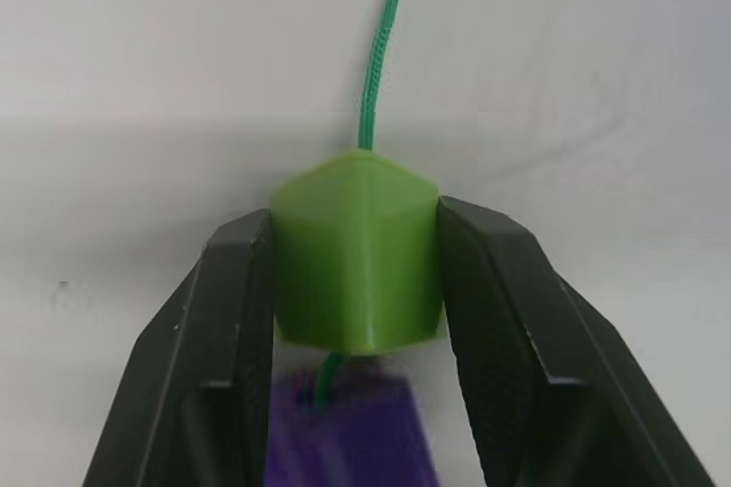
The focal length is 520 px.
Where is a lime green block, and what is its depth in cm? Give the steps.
Position in the image: (356, 218)
Opposite edges: (353, 151), (358, 354)
Apparent size = sqrt((358 - 353)^2 + (354 - 151)^2) = 203 px
Physical size ≈ 3.4 cm
Depth = focal length * physical size / apparent size = 520 * 3.4 / 203 = 8.7 cm
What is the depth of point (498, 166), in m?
0.108
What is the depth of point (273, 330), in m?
0.089
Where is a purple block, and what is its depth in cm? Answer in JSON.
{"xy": [330, 436], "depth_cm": 9.3}
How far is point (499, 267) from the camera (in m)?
0.069
